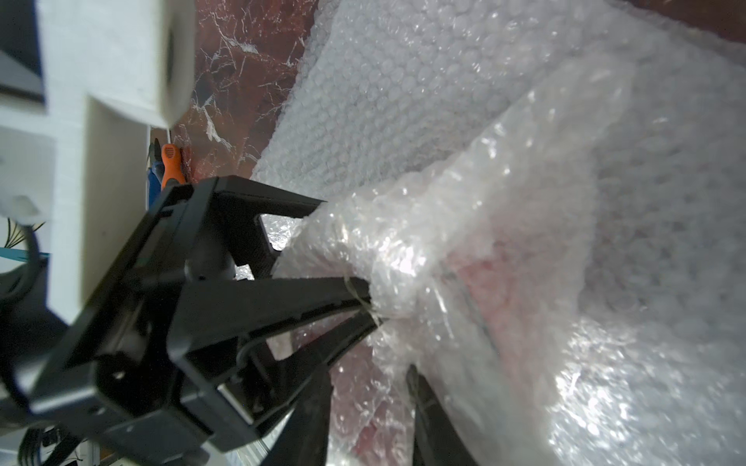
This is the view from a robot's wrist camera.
the bubble wrap sheet at (415, 70) left or right of hand	right
range to the bubble wrap sheet at (415, 70)	16.6 centimeters
Up/down to aim the fingers at the bubble wrap sheet at (415, 70) (camera frame)	up
